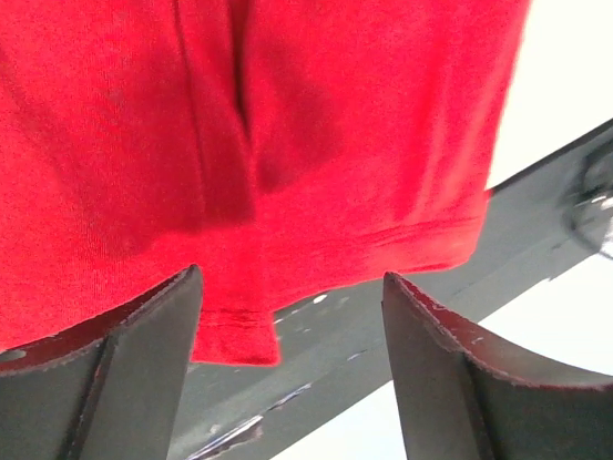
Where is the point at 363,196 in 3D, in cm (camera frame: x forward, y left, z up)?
(20.3, -2.6, 1.6)

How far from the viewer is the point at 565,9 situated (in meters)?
0.209

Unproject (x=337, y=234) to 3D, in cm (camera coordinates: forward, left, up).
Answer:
(20.9, -1.5, -0.2)

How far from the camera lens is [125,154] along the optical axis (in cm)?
14.6

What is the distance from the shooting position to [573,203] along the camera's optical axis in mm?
305

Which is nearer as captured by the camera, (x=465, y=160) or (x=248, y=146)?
(x=248, y=146)

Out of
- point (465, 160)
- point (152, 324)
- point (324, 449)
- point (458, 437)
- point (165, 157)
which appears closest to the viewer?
point (458, 437)

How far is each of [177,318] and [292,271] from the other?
9.2 cm

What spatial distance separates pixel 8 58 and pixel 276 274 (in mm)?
130

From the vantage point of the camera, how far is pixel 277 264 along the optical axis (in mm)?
203

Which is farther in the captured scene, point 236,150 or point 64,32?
point 236,150

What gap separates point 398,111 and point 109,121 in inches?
4.52

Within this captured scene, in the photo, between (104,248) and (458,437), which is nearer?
(458,437)

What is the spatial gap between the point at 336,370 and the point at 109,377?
21.1 centimetres

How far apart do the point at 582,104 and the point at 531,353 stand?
0.234 m

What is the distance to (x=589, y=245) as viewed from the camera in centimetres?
34.8

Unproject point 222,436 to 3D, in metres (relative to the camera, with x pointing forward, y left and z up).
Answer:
(0.255, 0.050, -0.122)

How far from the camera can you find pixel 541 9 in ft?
0.663

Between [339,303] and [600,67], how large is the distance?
201 millimetres

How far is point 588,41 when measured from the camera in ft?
0.749

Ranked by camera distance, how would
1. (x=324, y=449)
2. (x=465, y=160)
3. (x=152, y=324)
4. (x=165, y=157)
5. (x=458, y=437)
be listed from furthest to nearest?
1. (x=324, y=449)
2. (x=465, y=160)
3. (x=165, y=157)
4. (x=152, y=324)
5. (x=458, y=437)

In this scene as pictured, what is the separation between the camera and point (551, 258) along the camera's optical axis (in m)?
0.333

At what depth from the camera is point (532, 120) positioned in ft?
0.793
